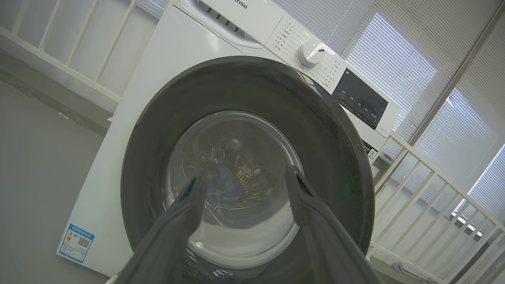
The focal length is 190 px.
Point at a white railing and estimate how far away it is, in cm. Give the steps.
Position in the image: (439, 269)
Edges: (392, 258), (455, 182)
Size in pixels = √((455 - 392)² + (258 - 182)²) = 99 px
Actual size ≈ 71.6 cm
Distance from the camera = focal length · actual size / size in pixels = 190 · 71.6 / 99 = 137.4 cm
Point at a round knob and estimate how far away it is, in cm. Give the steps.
Position in the image: (311, 51)
Edges: (301, 63), (321, 42)
Size in pixels = √((321 - 301)² + (63 - 42)²) = 29 px
Actual size ≈ 6.6 cm
Distance from the camera = focal length · actual size / size in pixels = 190 · 6.6 / 29 = 43.2 cm
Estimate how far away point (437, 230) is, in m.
1.384
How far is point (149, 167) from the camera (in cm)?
40.4
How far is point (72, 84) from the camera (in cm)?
109.1
